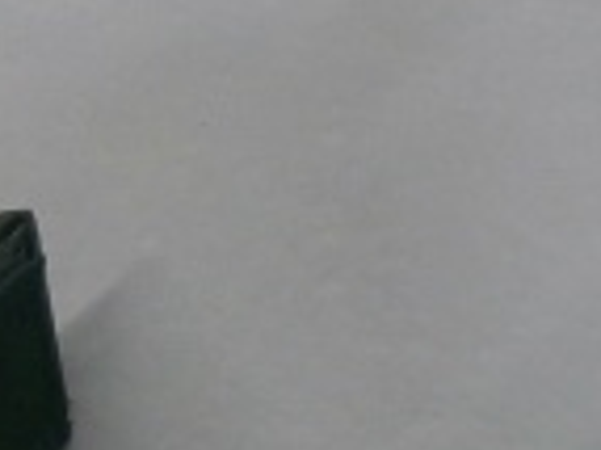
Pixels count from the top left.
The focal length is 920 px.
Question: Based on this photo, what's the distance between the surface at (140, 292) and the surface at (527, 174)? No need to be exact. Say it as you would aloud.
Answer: Five centimetres

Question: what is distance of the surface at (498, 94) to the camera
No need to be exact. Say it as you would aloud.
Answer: Eleven centimetres

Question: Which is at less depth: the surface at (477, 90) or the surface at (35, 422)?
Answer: The surface at (35, 422)

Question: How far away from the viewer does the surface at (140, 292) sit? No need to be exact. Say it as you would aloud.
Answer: Eleven centimetres

